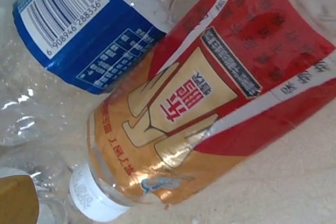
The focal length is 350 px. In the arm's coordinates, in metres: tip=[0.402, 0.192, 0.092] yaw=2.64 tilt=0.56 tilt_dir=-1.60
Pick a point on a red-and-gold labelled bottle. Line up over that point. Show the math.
Red-and-gold labelled bottle: pixel (216, 96)
Where the gripper would land: (228, 170)
Error right in the picture ≈ -0.003 m
Error up in the picture ≈ 0.026 m
Picture right, in the arm's axes = (cos(yaw), sin(yaw)) = (cos(2.64), sin(2.64)) = (-0.877, 0.481)
Picture up, in the arm's axes = (-sin(yaw), cos(yaw)) = (-0.481, -0.877)
Move = error right * picture right + error up * picture up = -0.003 * (-0.877, 0.481) + 0.026 * (-0.481, -0.877) = (-0.010, -0.024) m
New position = tip + move = (0.402, 0.192) + (-0.010, -0.024) = (0.392, 0.168) m
Distance to move = sqrt((-0.010)^2 + (-0.024)^2) = 0.026 m
Lined up to begin with (within 0.02 m)? 0.026 >= 0.02, so no
